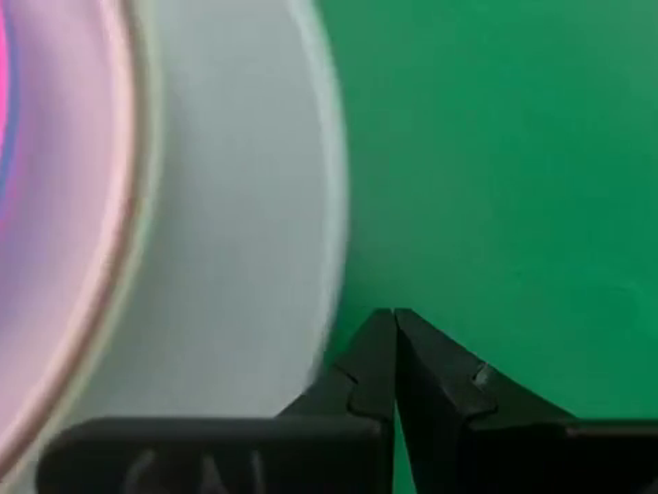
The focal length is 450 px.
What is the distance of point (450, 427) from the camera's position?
6.3 cm

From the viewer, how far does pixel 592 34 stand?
0.471ft

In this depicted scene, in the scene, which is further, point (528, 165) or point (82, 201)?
point (528, 165)

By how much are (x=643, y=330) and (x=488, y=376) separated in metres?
0.09

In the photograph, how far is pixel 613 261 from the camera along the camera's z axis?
131 millimetres

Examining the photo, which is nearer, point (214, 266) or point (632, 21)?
point (214, 266)

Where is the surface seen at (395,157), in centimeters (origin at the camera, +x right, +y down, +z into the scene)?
(2.1, -2.8, 13.7)

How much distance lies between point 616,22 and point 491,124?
0.187ft

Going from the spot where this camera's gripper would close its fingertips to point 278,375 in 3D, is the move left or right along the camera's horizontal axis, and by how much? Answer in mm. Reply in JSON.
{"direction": "left", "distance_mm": 27}

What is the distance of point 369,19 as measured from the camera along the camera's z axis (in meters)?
0.14

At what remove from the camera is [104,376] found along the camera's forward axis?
10.9 centimetres

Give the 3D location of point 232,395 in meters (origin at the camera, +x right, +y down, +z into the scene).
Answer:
(-0.023, 0.035, 0.106)

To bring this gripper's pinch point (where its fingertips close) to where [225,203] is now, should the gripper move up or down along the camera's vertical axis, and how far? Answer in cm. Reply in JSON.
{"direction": "up", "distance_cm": 3.0}

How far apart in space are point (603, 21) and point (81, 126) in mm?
163

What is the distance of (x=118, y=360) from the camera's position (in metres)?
0.11

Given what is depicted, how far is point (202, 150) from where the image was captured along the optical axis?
0.371 feet

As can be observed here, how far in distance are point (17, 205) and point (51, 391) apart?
0.150 feet

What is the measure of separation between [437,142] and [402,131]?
0.038 feet

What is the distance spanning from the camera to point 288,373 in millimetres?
107

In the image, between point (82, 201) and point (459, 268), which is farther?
point (459, 268)

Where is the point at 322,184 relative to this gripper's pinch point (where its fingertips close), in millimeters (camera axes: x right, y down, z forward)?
(-16, -35, 5)

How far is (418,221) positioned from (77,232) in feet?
0.30

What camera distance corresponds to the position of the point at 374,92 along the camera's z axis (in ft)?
0.46

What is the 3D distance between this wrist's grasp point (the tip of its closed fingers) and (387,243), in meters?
0.03

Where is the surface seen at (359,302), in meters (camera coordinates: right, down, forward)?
(0.009, 0.016, 0.128)
